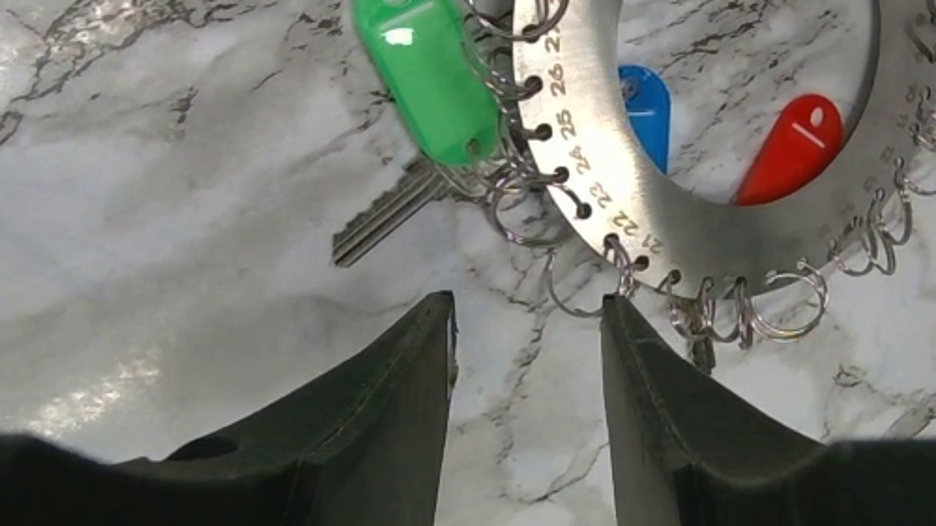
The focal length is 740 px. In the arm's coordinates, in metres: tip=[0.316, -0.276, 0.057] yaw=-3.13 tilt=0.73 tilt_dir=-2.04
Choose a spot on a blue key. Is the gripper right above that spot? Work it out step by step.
Blue key: pixel (646, 96)
Going straight down, the gripper lands at: (470, 256)
Error right in the image ~ 0.045 m
Error up in the image ~ 0.039 m
Image right, in the arm's axes = (cos(yaw), sin(yaw)) = (cos(-3.13), sin(-3.13)) = (-1.000, -0.012)
Image up, in the arm's axes = (-sin(yaw), cos(yaw)) = (0.012, -1.000)
Move = error right * image right + error up * image up = 0.045 * (-1.000, -0.012) + 0.039 * (0.012, -1.000) = (-0.045, -0.040) m
Target = tip + move = (0.316, -0.276) + (-0.045, -0.040) = (0.271, -0.316) m
Length of the move = sqrt((-0.045)**2 + (-0.040)**2) = 0.060 m
Lined up (within 0.02 m)? 0.060 >= 0.02, so no
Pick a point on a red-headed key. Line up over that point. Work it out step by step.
Red-headed key: pixel (804, 143)
Going straight down, the gripper lands at: (470, 256)
Error right in the image ~ 0.099 m
Error up in the image ~ 0.024 m
Image right, in the arm's axes = (cos(yaw), sin(yaw)) = (cos(-3.13), sin(-3.13)) = (-1.000, -0.012)
Image up, in the arm's axes = (-sin(yaw), cos(yaw)) = (0.012, -1.000)
Move = error right * image right + error up * image up = 0.099 * (-1.000, -0.012) + 0.024 * (0.012, -1.000) = (-0.099, -0.025) m
Target = tip + move = (0.316, -0.276) + (-0.099, -0.025) = (0.217, -0.301) m
Length of the move = sqrt((-0.099)**2 + (-0.025)**2) = 0.102 m
Already lined up (within 0.02 m)? 0.102 >= 0.02, so no
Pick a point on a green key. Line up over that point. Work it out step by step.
Green key: pixel (405, 8)
Going straight down, the gripper lands at: (470, 256)
Error right in the image ~ -0.014 m
Error up in the image ~ 0.061 m
Image right, in the arm's axes = (cos(yaw), sin(yaw)) = (cos(-3.13), sin(-3.13)) = (-1.000, -0.012)
Image up, in the arm's axes = (-sin(yaw), cos(yaw)) = (0.012, -1.000)
Move = error right * image right + error up * image up = -0.014 * (-1.000, -0.012) + 0.061 * (0.012, -1.000) = (0.015, -0.061) m
Target = tip + move = (0.316, -0.276) + (0.015, -0.061) = (0.331, -0.337) m
Length of the move = sqrt(0.015**2 + (-0.061)**2) = 0.063 m
Already lined up (within 0.02 m)? 0.063 >= 0.02, so no
